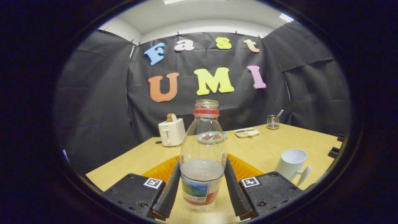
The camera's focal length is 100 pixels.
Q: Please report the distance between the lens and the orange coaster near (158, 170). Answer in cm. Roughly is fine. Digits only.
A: 9
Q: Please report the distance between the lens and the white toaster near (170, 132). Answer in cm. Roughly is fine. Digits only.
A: 55
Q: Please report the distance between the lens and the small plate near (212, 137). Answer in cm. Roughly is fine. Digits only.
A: 10
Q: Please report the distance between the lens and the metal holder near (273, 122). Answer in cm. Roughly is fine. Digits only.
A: 61
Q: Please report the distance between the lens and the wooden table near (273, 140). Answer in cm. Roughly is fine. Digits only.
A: 41
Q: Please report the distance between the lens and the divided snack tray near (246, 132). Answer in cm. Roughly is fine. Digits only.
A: 60
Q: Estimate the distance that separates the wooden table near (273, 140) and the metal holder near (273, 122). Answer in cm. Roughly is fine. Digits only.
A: 27
